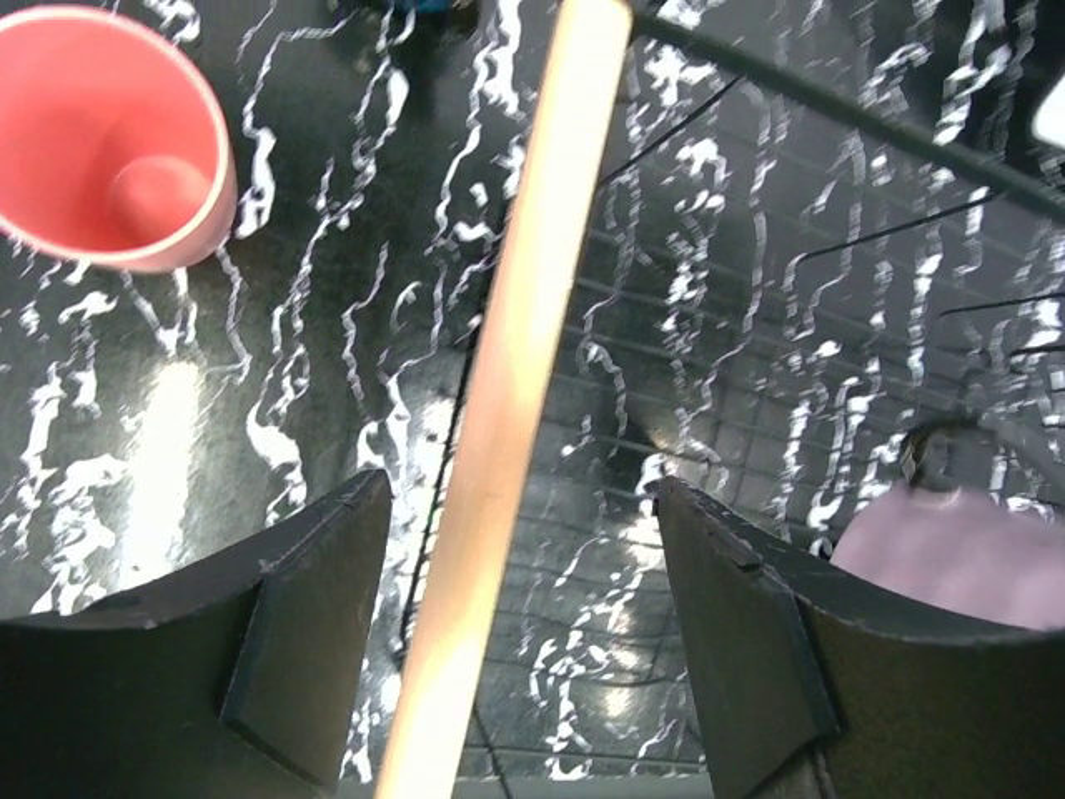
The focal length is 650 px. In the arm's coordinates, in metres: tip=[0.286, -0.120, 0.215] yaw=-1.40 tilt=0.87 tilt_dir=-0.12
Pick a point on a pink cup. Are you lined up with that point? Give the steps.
Pink cup: pixel (117, 142)
Where the gripper would land, going straight down: (513, 482)
Gap right in the image: about -0.128 m
Gap up in the image: about 0.125 m
Image right, in the arm's axes = (cos(yaw), sin(yaw)) = (cos(-1.40), sin(-1.40)) = (0.170, -0.985)
Image up, in the arm's axes = (-sin(yaw), cos(yaw)) = (0.985, 0.170)
Move = gap right * image right + gap up * image up = -0.128 * (0.170, -0.985) + 0.125 * (0.985, 0.170) = (0.101, 0.147) m
New position = tip + move = (0.286, -0.120) + (0.101, 0.147) = (0.387, 0.027) m
Length of the move = sqrt(0.101^2 + 0.147^2) = 0.178 m
Lined up (within 0.02 m)? 0.178 >= 0.02, so no
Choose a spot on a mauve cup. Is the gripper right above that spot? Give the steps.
Mauve cup: pixel (965, 558)
Where the gripper would land, going straight down: (513, 482)
Gap right in the image: about 0.169 m
Gap up in the image: about -0.037 m
Image right, in the arm's axes = (cos(yaw), sin(yaw)) = (cos(-1.40), sin(-1.40)) = (0.170, -0.985)
Image up, in the arm's axes = (-sin(yaw), cos(yaw)) = (0.985, 0.170)
Move = gap right * image right + gap up * image up = 0.169 * (0.170, -0.985) + (-0.037) * (0.985, 0.170) = (-0.008, -0.173) m
New position = tip + move = (0.286, -0.120) + (-0.008, -0.173) = (0.278, -0.293) m
Length of the move = sqrt((-0.008)^2 + (-0.173)^2) = 0.173 m
Lined up (within 0.02 m)? 0.173 >= 0.02, so no
